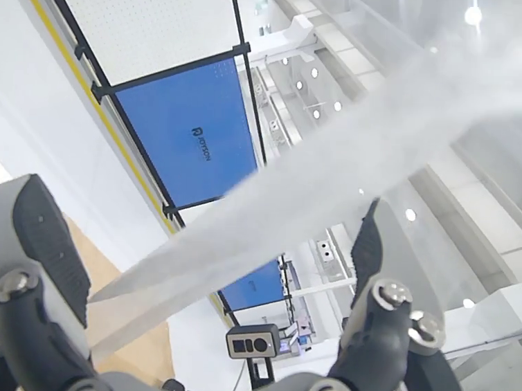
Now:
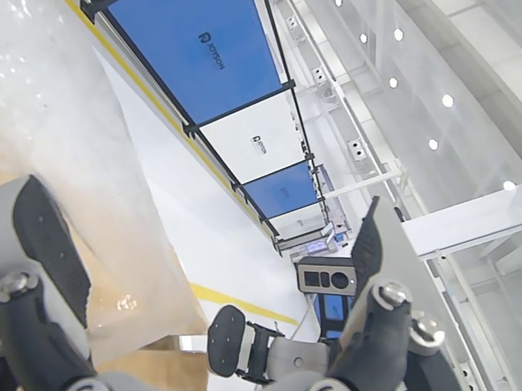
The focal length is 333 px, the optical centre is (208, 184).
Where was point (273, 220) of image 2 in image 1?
[237, 313]
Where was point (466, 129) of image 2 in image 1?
[426, 243]
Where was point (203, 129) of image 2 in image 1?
[181, 212]
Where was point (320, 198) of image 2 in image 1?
[287, 295]
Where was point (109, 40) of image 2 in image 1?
[111, 121]
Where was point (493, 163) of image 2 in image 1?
[454, 280]
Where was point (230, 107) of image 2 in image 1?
[210, 196]
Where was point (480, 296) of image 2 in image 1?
out of view
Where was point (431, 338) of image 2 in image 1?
on the gripper
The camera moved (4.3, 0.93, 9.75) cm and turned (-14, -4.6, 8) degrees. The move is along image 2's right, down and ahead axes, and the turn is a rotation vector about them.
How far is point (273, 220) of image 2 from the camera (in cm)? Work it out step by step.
In image 1: (237, 313)
Lens distortion: small
Corrected for the turn = (237, 313) rotated by (14, 4.6, -8) degrees = (273, 220)
Shift in x = 273 - 273 = 0 px, too small to triangulate
Estimated depth: about 521.0 cm
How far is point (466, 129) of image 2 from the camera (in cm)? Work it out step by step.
In image 1: (426, 243)
Lens distortion: too large to triangulate
Estimated depth: about 522.2 cm
